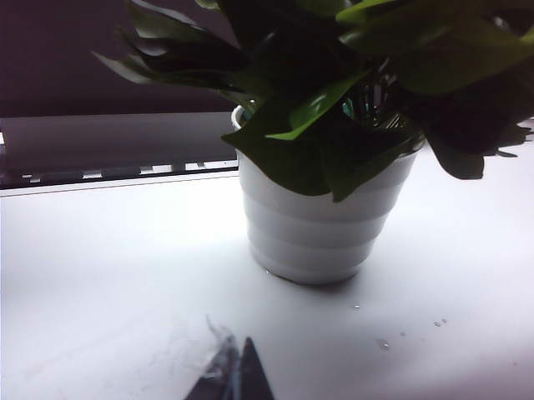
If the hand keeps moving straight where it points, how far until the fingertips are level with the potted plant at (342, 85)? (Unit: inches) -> 4.1 inches
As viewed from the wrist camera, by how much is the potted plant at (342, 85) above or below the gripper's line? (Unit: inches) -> up by 1.7 inches
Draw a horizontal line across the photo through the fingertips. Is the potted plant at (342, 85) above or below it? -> above
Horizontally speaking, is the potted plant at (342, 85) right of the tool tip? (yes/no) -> yes
